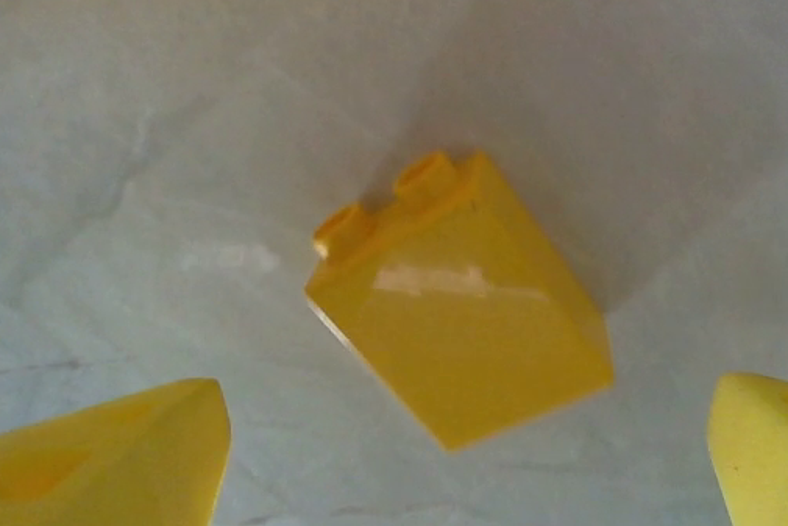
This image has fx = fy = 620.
Which vertical adjustment, up or down in the camera picture, aims the jaws straight at the single yellow lego near (456,308)? Return JSON.
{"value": "up"}
